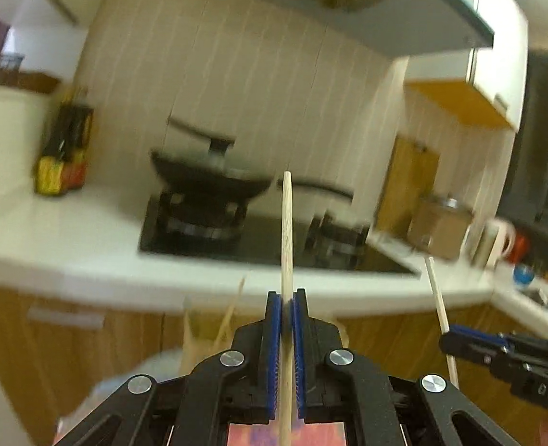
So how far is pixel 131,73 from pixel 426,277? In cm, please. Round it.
I get 110 cm.

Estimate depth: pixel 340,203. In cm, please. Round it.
Its depth is about 120 cm.

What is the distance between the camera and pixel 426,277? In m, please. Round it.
0.77 m from the camera.

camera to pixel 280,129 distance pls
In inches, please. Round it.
About 40 in from the camera.

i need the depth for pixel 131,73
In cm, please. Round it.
Its depth is about 78 cm.

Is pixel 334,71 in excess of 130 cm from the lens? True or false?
false

